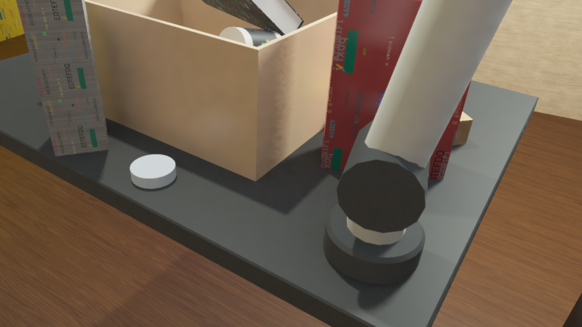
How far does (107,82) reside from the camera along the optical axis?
666 millimetres

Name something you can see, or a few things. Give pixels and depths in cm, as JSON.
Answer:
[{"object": "cap", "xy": [152, 171], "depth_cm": 57.0}]

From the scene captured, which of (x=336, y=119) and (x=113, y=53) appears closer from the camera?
(x=336, y=119)

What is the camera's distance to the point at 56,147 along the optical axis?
0.60m

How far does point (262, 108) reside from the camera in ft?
1.79

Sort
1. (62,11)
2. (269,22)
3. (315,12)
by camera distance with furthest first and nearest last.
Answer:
(315,12)
(269,22)
(62,11)

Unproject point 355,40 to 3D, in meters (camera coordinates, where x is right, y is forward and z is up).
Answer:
(0.072, 0.529, 0.138)

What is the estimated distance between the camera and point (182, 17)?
0.93m

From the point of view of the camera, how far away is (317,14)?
0.77 m

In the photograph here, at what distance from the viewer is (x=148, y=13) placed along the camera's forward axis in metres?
0.86

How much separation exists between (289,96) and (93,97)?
0.24m

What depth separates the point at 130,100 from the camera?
0.66 metres

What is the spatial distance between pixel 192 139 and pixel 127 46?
145 mm

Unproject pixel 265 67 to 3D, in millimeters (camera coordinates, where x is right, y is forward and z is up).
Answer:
(-28, 523, 106)

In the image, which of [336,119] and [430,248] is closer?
[430,248]

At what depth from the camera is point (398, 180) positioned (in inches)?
15.60

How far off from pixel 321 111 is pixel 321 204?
18.2cm

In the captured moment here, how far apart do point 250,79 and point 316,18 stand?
30.5cm
